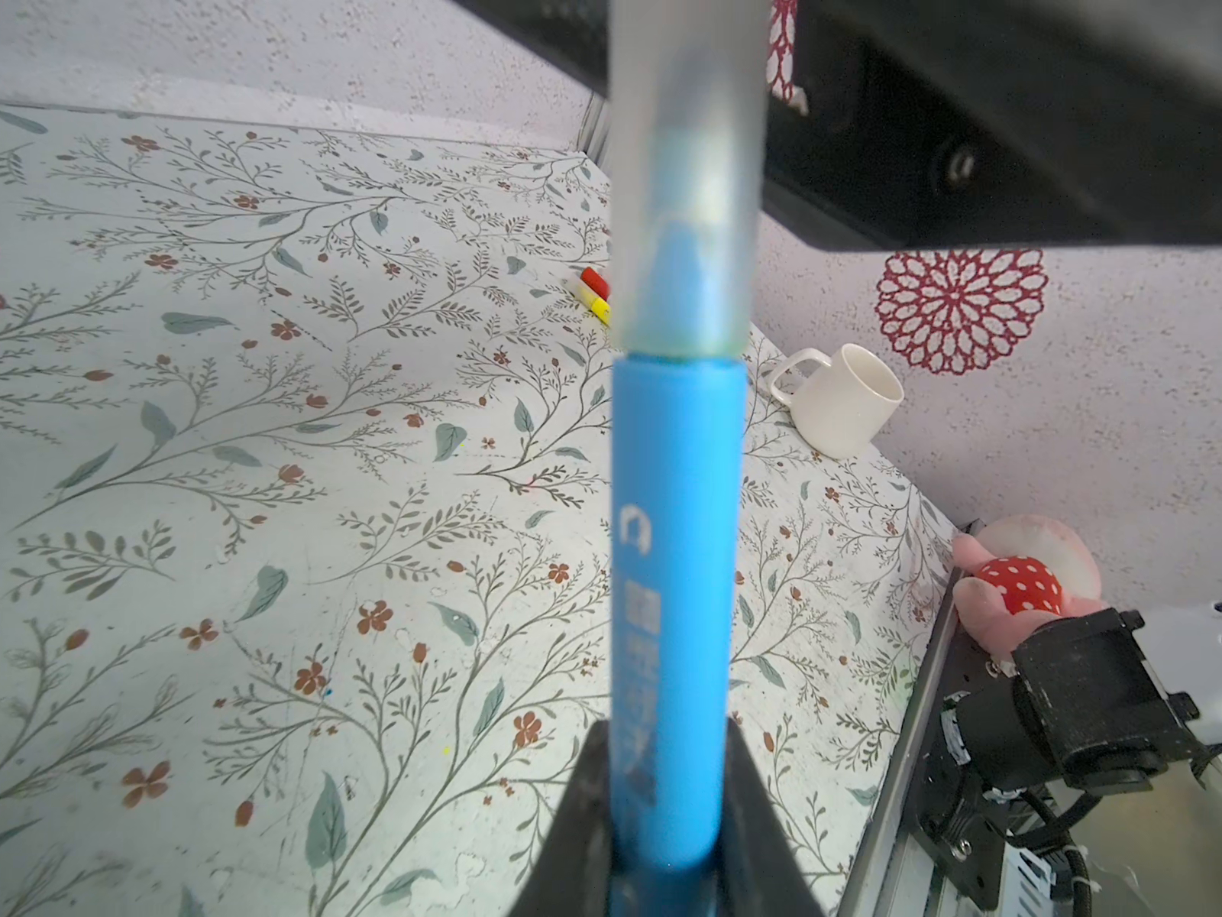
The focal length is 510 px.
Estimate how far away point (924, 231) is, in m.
0.088
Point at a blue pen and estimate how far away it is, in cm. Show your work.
Pixel: (693, 425)
Opposite edges: (613, 458), (740, 458)
Apparent span = 740 − 613 = 127 px
Actual span ≈ 1.4 cm
Depth = focal length × actual span ÷ apparent span = 510 × 1.4 ÷ 127 = 5.6 cm
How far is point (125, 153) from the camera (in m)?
0.368
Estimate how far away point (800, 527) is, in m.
0.472
